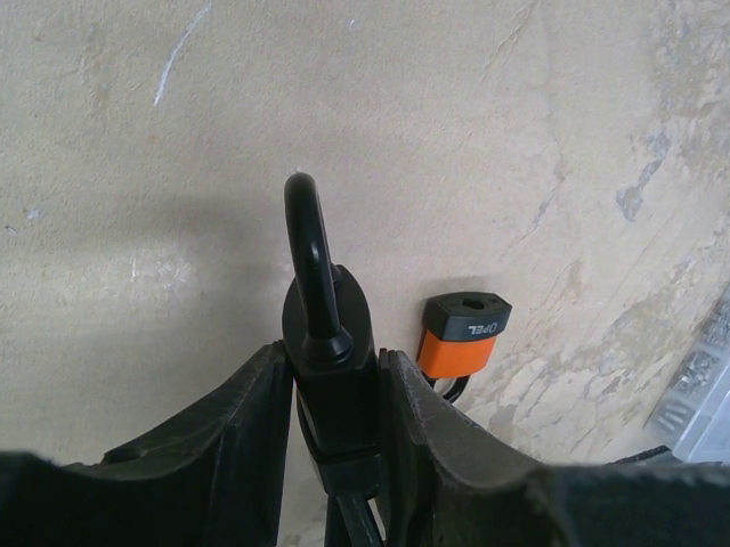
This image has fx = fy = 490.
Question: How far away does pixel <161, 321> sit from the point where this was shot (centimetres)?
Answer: Its depth is about 19.1 cm.

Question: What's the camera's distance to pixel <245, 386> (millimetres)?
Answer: Roughly 101 mm.

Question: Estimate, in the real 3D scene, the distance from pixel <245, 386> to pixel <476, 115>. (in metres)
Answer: Close to 0.177 m.

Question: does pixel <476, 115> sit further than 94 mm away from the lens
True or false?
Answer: True

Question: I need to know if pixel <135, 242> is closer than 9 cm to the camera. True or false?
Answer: False

